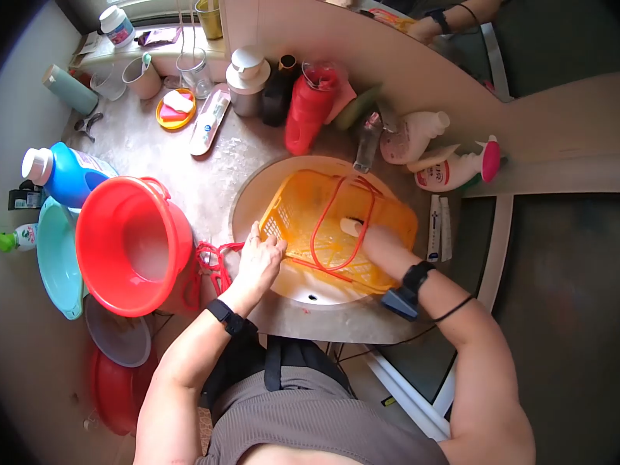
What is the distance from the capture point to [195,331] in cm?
31.1

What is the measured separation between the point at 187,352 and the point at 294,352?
0.279 meters

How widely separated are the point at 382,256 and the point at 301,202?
0.288 meters

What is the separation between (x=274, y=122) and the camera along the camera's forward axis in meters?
0.465

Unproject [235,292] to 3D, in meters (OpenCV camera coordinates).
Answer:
(-0.127, 0.100, 0.384)

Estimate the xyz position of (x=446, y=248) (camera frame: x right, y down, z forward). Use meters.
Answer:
(0.379, 0.043, 0.586)

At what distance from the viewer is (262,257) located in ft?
1.407

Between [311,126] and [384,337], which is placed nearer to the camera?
[311,126]

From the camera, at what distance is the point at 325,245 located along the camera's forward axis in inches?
24.81

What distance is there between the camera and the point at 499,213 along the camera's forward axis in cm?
47.2

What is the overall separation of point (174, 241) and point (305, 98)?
285 mm

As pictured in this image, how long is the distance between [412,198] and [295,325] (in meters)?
0.434

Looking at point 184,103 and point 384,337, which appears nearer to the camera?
point 184,103

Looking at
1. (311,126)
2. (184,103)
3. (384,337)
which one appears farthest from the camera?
(384,337)

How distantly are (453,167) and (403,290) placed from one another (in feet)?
0.915

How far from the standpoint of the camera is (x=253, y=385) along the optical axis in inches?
14.41

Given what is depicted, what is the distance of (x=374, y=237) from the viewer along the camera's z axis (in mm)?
449

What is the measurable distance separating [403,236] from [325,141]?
11.31 inches

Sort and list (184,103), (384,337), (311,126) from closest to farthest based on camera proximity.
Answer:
(311,126), (184,103), (384,337)

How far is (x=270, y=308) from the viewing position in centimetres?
50.8

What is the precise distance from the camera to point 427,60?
0.325m

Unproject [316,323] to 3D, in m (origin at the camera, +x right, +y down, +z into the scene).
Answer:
(0.014, 0.215, 0.535)
